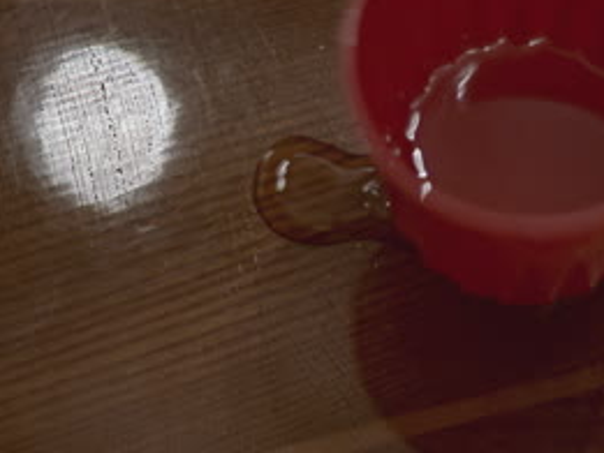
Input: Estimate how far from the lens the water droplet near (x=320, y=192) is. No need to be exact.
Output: The camera is 31 centimeters from the water droplet near (x=320, y=192).
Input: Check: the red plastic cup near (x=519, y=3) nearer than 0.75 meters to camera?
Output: yes
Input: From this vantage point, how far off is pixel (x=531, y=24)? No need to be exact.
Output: Looks like 30 centimeters.
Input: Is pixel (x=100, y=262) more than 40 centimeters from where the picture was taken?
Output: no
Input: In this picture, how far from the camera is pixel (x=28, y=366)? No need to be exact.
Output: I'd estimate 29 centimeters.
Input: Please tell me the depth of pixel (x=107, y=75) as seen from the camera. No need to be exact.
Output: Depth: 31 centimeters.
